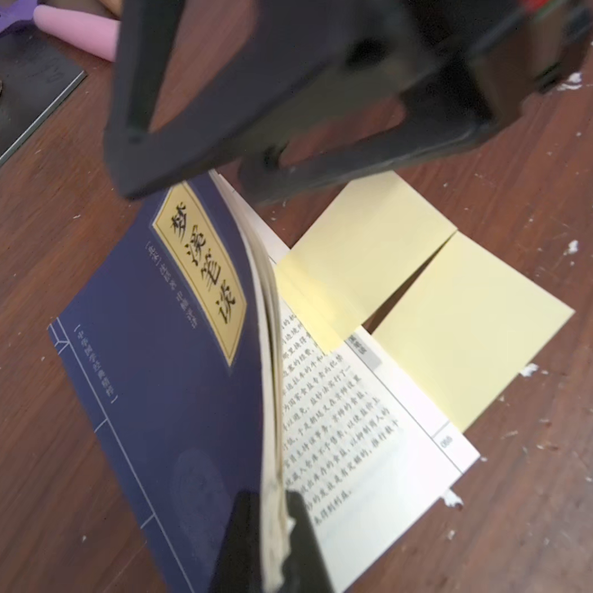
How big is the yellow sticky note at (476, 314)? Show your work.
Real span ~ 6.6 cm
Edges: (415, 381), (516, 271)
Span in the image = sqrt((516 - 415)**2 + (381 - 271)**2) = 149 px
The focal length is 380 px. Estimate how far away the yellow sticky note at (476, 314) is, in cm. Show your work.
Distance from the camera = focal length * real span / span in the image = 380 * 6.6 / 149 = 16.8 cm
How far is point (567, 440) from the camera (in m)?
0.149
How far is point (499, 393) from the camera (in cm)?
15.9
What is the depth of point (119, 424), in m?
0.192
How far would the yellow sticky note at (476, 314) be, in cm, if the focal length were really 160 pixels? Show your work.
Distance from the camera = focal length * real span / span in the image = 160 * 6.6 / 149 = 7.1 cm
